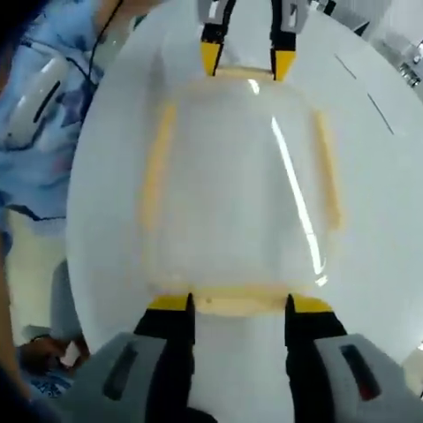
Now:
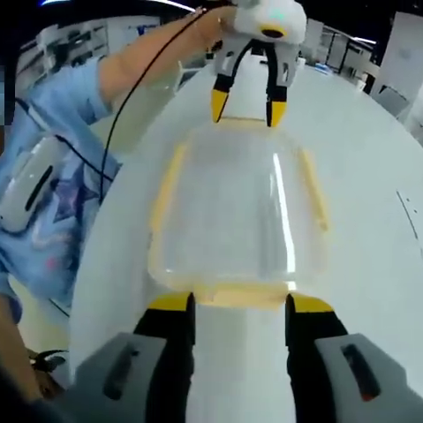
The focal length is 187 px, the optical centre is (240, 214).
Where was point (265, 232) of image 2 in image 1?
[225, 56]
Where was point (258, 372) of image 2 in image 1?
[235, 112]
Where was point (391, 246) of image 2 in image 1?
[327, 74]
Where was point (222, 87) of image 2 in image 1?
moved
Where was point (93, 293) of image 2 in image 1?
[105, 111]
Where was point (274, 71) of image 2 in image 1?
moved
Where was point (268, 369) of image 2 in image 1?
[243, 110]
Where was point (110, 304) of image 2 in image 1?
[121, 107]
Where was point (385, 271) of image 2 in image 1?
[323, 82]
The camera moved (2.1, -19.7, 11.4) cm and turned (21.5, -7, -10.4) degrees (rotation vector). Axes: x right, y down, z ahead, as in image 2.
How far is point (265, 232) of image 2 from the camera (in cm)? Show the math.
Same point in image 1: (225, 56)
Lens distortion: too large to triangulate
Depth ≈ 21.9 cm
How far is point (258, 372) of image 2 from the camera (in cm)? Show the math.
Same point in image 1: (235, 112)
Lens distortion: too large to triangulate
Depth ≈ 13.3 cm
